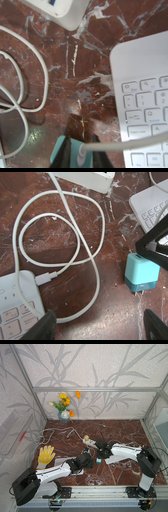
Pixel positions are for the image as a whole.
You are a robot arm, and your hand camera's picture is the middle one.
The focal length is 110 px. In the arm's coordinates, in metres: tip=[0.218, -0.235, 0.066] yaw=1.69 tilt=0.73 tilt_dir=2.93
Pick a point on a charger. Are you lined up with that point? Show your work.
Charger: at (140, 273)
Where the gripper would land if lowered vertically: (90, 304)
Offset right in the image ≈ 0.063 m
Offset up in the image ≈ 0.035 m
Image right, in the arm's axes = (cos(yaw), sin(yaw)) = (cos(1.69), sin(1.69)) = (-0.119, 0.993)
Image up, in the arm's axes = (-sin(yaw), cos(yaw)) = (-0.993, -0.119)
Move = offset right × image right + offset up × image up = 0.063 × (-0.119, 0.993) + 0.035 × (-0.993, -0.119) = (-0.042, 0.058) m
New position = tip + move = (0.218, -0.235) + (-0.042, 0.058) = (0.176, -0.177) m
Length of the move = √((-0.042)² + 0.058²) = 0.072 m
Lined up (within 0.02 m)? 0.072 ≥ 0.02, so no
